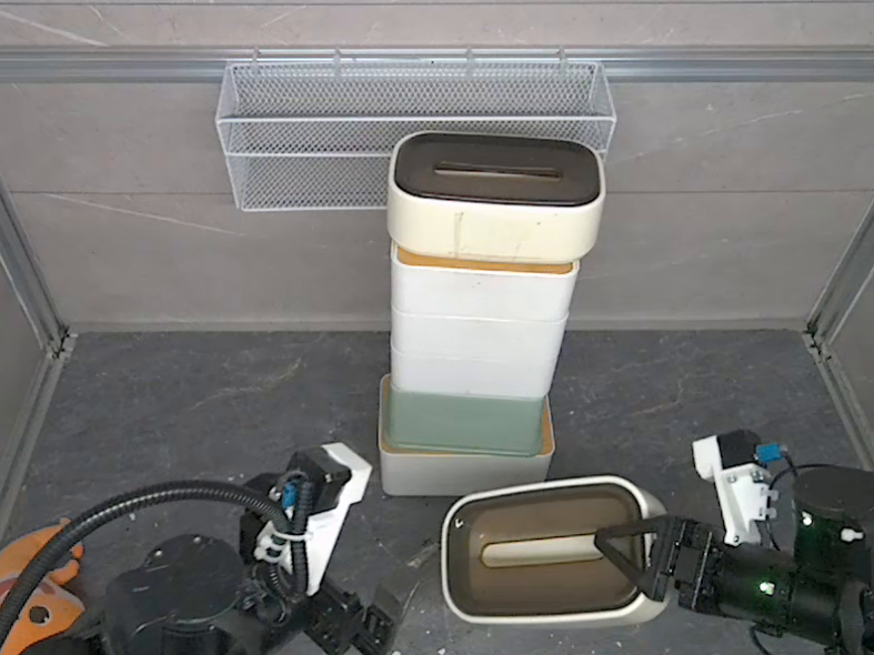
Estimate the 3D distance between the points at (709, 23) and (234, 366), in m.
0.755
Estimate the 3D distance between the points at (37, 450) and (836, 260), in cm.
117.3
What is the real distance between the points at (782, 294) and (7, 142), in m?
1.116
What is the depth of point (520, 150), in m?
0.777
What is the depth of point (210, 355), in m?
1.201
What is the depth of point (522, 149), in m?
0.776
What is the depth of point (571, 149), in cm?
77.4
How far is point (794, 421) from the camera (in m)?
1.123
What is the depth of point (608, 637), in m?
0.924
